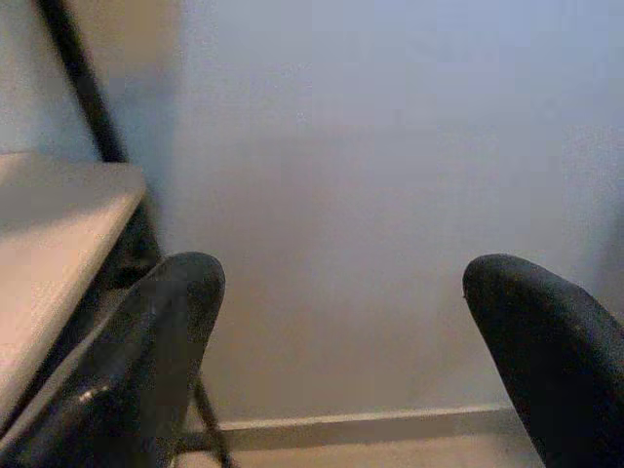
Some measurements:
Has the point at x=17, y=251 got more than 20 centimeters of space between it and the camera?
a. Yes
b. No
a
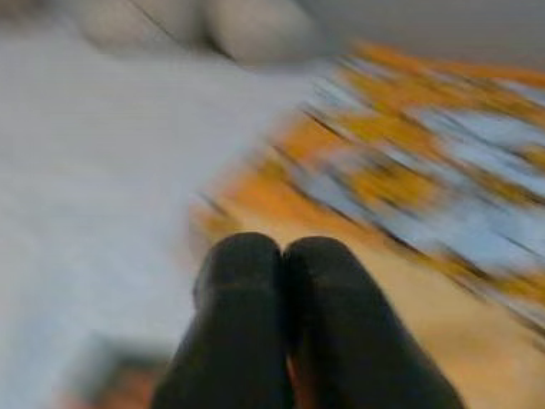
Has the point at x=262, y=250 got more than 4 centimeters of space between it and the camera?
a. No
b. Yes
b
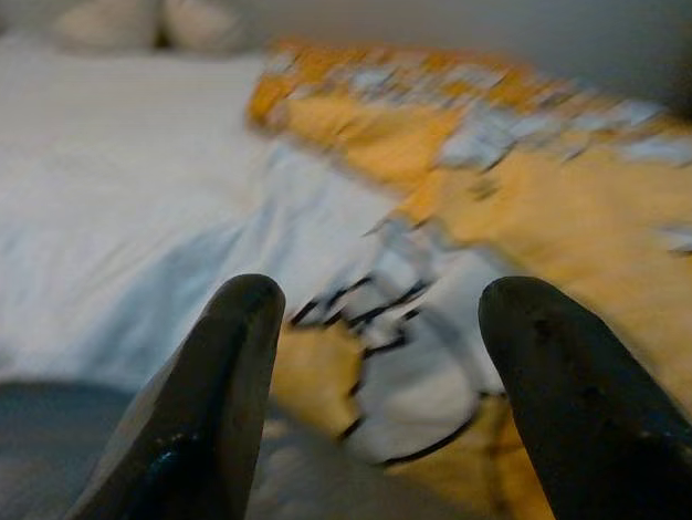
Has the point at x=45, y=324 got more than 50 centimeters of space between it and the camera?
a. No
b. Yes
a
